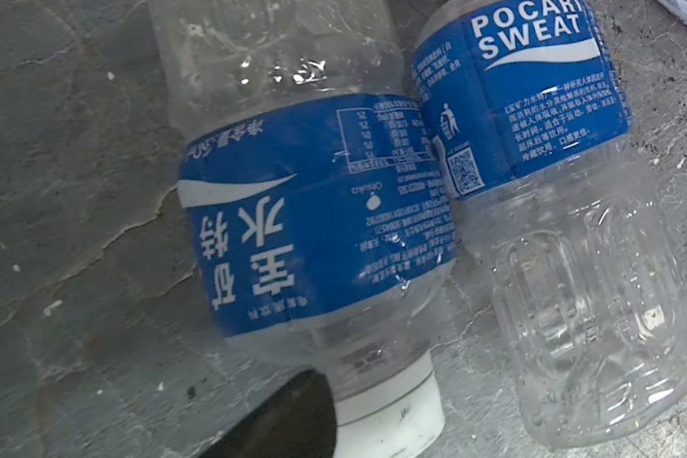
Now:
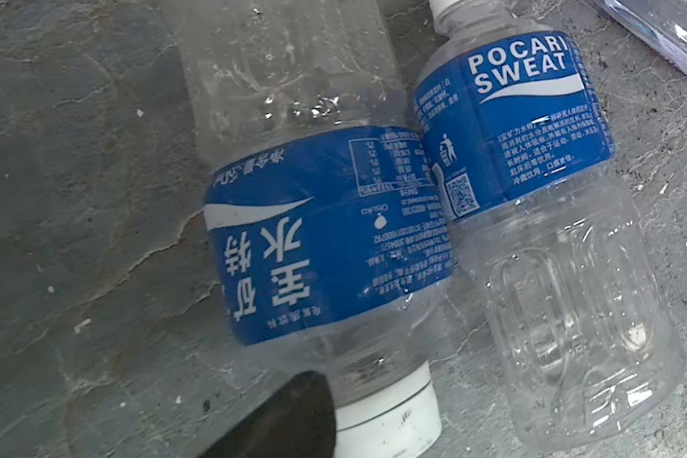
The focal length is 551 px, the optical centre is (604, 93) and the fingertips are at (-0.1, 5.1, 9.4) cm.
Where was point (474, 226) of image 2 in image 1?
[479, 205]
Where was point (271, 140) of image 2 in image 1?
[248, 109]
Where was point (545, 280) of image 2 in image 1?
[556, 262]
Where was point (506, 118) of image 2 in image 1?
[514, 87]
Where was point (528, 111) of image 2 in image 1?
[538, 79]
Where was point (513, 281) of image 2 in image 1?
[520, 262]
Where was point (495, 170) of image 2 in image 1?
[501, 144]
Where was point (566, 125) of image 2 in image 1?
[580, 95]
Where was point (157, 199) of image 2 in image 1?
[132, 170]
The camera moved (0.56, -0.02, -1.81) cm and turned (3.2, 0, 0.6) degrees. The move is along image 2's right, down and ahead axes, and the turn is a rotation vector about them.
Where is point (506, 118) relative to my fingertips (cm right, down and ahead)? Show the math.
Match in image 1: (514, 87)
Lens distortion: small
Without the rotation = (514, 87) rotated by (-3.2, 0, -0.6) degrees = (514, 119)
Parallax in x = 514 − 506 = 8 px, too small to triangulate
Depth ≈ 17.2 cm
Right of the camera = (x − centre x) × depth / focal length = (506 − 604) × 17.2 / 551 = -3.1 cm
Down from the camera = (y − centre y) × depth / focal length = (118 − 93) × 17.2 / 551 = 0.8 cm
Offset = (right, down, depth) − fingertips = (-3.1, 0.8, 17.2) − (-0.1, 5.1, 9.4) = (-3.0, -4.3, 7.8) cm
Is that point where the fingertips would close? no
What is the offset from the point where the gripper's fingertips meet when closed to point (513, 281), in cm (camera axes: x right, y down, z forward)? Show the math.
Match in image 1: (520, 262)
Lens distortion: small, but non-square pixels can throw off triangulation
Depth ≈ 16.8 cm
Right of the camera ≈ -2.8 cm
Down from the camera ≈ 5.4 cm
Offset = (right, down, depth) − fingertips = (-2.8, 5.4, 16.8) − (-0.1, 5.1, 9.4) = (-2.7, 0.3, 7.4) cm
Is that point where the fingertips would close? no
